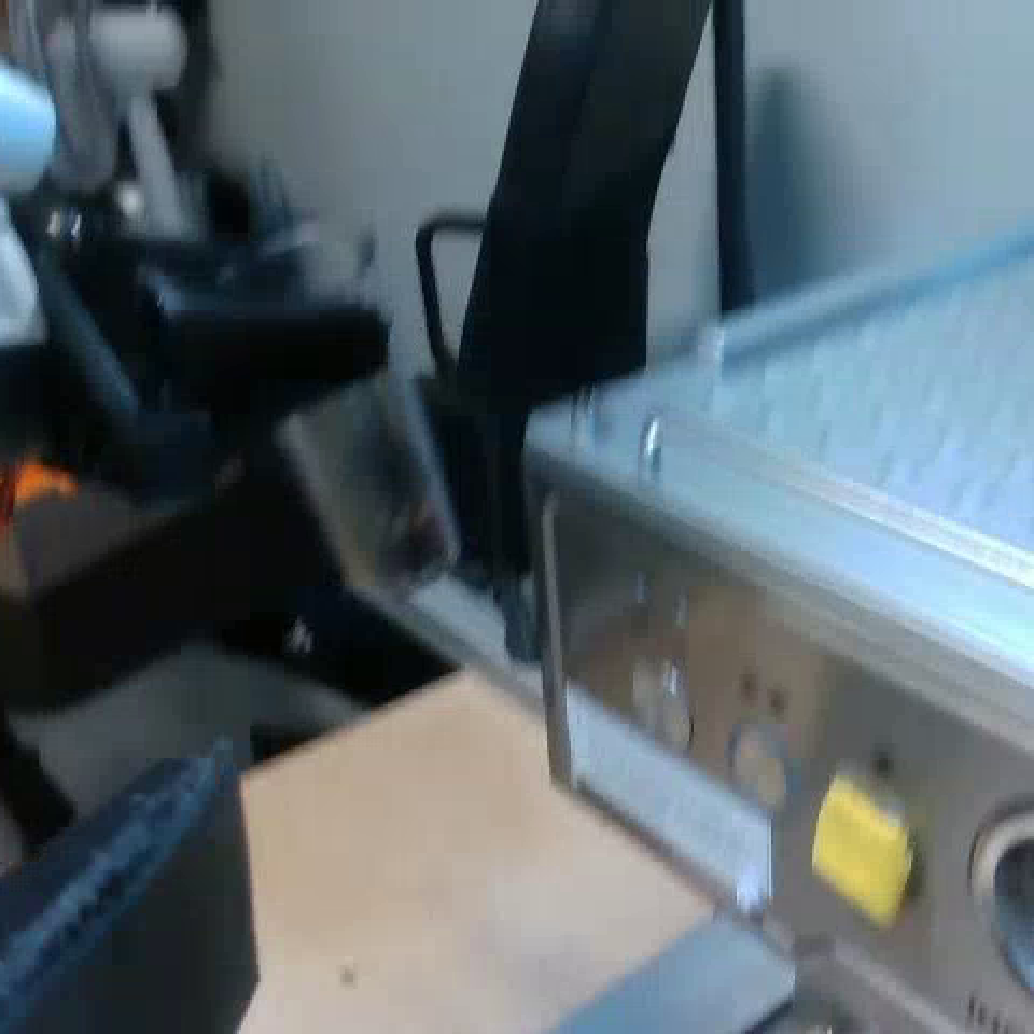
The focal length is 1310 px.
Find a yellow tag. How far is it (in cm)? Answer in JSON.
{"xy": [864, 841], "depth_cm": 24.0}
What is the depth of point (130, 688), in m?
1.92
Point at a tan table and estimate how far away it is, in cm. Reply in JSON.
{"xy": [438, 862], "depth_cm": 64.2}
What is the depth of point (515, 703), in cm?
74.6
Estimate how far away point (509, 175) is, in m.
1.12
